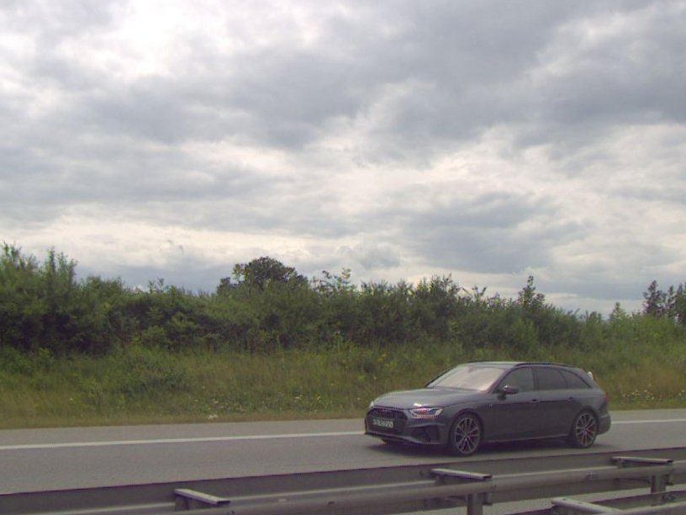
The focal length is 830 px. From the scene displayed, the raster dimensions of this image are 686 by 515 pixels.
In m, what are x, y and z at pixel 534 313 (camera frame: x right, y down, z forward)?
(7.39, 2.15, 33.38)

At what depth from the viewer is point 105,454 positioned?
11.0 meters

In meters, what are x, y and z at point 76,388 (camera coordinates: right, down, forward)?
(-6.38, 2.99, 19.06)

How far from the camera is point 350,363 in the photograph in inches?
993

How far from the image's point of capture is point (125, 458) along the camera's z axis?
10710 mm

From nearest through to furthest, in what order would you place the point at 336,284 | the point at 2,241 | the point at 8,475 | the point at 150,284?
the point at 8,475
the point at 2,241
the point at 150,284
the point at 336,284

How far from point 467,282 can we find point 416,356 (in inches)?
209

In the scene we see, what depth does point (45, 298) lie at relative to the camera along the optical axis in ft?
68.2

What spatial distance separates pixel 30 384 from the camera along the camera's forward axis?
18679 mm

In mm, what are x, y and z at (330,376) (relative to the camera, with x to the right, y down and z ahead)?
(-380, 3337, 23957)

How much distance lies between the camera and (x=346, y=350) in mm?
25925

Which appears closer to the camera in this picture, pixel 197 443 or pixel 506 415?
pixel 197 443

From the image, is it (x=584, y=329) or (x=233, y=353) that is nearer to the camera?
(x=233, y=353)

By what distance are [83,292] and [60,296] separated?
677 mm

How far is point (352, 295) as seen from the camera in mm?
28721

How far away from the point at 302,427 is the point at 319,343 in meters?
11.2

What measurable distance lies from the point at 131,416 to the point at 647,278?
35.0 meters

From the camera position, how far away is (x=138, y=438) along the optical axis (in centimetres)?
1250

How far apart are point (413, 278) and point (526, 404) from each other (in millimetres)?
18284

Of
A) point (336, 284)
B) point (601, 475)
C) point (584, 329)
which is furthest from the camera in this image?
point (584, 329)

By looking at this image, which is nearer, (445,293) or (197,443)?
(197,443)

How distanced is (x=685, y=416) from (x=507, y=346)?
10938mm

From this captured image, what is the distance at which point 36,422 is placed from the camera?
45.8 feet
